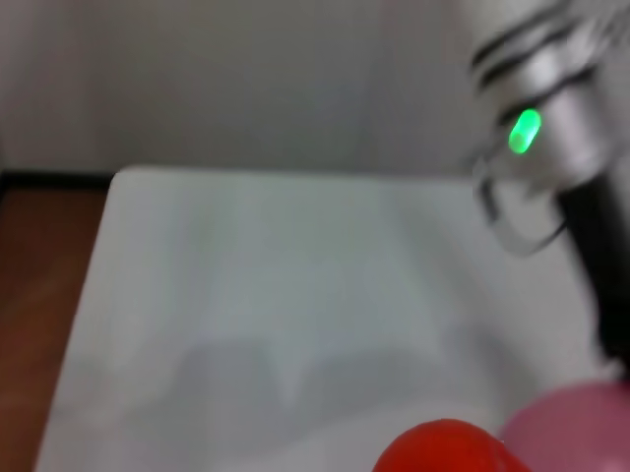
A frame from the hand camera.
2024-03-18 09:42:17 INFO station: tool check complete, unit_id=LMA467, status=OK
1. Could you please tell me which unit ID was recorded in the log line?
The recorded unit ID is LMA467.
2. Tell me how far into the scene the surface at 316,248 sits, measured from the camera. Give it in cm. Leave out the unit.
69.5
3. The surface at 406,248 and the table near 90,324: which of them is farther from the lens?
surface at 406,248
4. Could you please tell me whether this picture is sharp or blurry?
The picture is quite blurry, with soft edges throughout most of the view.
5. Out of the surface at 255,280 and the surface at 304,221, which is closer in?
surface at 255,280
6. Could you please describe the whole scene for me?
A white table with a rounded corner fills much of the view, with a pale grey wall behind it and a brown floor at the left. At the right is a silver and black piece of equipment with a glowing green light. A rounded red shape and a rounded pink shape are partly visible along the bottom edge.
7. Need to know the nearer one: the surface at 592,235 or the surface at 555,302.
surface at 592,235
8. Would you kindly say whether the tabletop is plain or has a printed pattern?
The tabletop looks plain, with no printed pattern visible on it.
